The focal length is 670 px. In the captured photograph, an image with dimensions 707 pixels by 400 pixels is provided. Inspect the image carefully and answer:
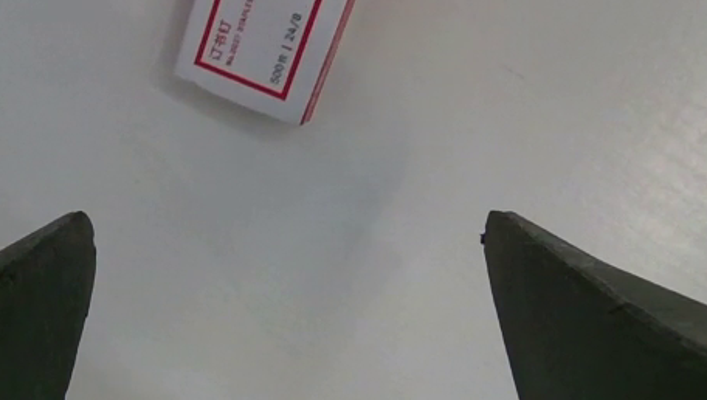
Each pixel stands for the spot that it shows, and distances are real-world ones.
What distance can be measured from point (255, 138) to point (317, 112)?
0.066 feet

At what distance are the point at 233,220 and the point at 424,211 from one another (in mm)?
57

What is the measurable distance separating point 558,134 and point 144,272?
131 mm

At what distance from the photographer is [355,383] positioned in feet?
0.708

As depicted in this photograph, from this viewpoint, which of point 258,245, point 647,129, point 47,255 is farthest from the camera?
point 258,245

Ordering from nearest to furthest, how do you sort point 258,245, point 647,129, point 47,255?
1. point 47,255
2. point 647,129
3. point 258,245

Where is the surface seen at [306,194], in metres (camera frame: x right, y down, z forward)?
(-0.014, -0.002, 0.197)

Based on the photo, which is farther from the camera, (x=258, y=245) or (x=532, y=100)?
(x=258, y=245)

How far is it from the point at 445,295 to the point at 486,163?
0.137 ft

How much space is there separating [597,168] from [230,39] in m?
0.105

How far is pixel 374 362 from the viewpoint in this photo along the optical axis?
21.3cm

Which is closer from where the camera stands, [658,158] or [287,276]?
[658,158]

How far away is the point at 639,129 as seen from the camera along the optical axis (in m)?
0.182

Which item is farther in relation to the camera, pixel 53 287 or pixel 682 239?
pixel 682 239

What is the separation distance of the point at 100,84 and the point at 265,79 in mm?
55

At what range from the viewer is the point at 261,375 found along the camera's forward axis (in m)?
0.218

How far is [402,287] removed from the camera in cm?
20.3

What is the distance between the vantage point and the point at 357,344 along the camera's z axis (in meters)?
0.211

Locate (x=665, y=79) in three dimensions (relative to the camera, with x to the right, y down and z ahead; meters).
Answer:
(0.080, -0.031, 0.177)

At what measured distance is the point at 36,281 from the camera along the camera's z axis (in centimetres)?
11.2

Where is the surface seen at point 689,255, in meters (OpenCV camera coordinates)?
(0.091, 0.015, 0.192)

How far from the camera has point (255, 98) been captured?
17.6 cm

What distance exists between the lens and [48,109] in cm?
19.6
